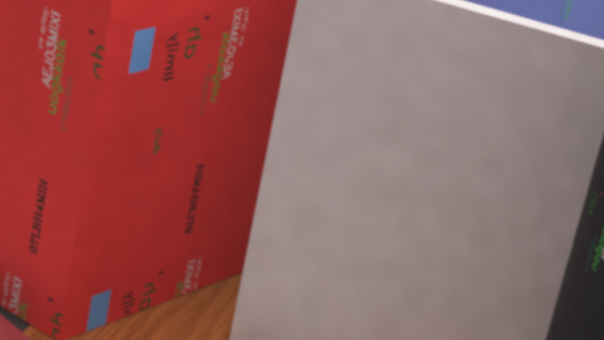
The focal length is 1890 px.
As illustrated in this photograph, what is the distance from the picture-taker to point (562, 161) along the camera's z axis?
26.14 inches

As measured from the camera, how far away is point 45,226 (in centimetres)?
72.3

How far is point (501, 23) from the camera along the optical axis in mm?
653

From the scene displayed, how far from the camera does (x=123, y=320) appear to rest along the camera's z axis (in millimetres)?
758

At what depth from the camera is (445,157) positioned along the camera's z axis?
67.6cm

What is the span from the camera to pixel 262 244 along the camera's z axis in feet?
2.33

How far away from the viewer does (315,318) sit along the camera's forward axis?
714 mm

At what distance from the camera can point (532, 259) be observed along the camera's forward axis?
0.68 meters

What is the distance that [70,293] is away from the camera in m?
0.72
